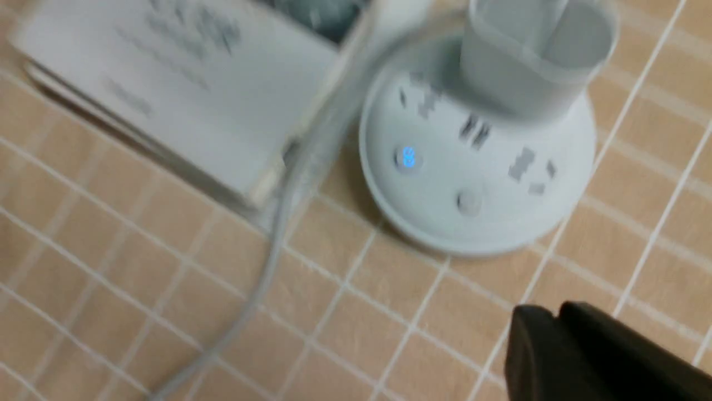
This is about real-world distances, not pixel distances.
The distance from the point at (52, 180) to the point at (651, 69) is 39.4 centimeters.
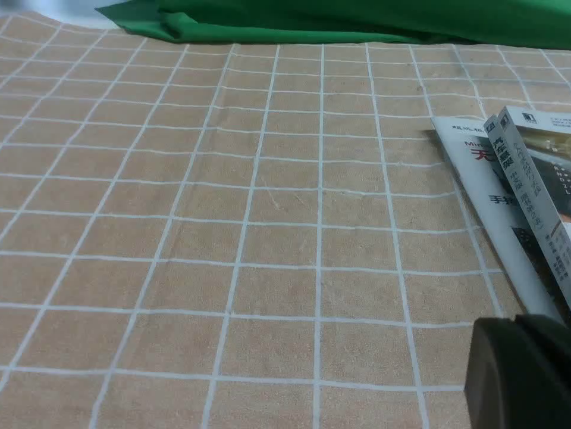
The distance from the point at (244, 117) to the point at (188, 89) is 8.2 centimeters.
